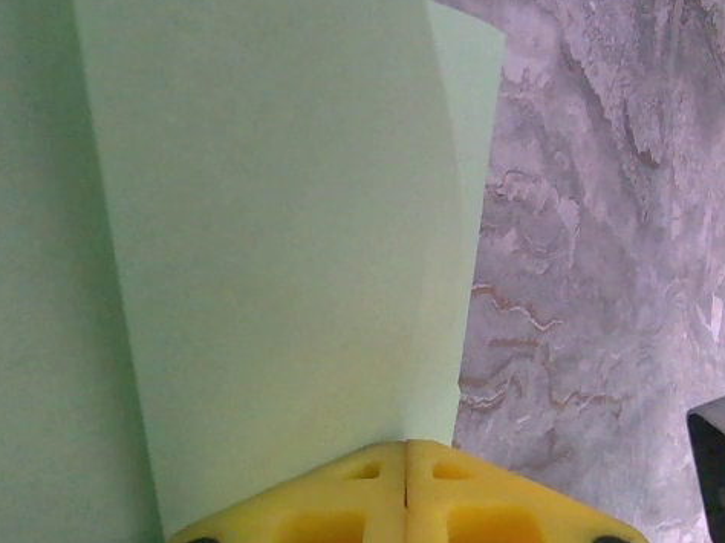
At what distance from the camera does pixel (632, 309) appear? About 18.5 cm.
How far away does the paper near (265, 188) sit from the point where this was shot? About 6.7 cm.
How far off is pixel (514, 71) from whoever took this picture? About 10.9 cm.
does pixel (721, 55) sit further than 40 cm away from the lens Nope.
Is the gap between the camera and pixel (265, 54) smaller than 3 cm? Nope.
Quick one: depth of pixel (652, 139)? About 17.4 cm.
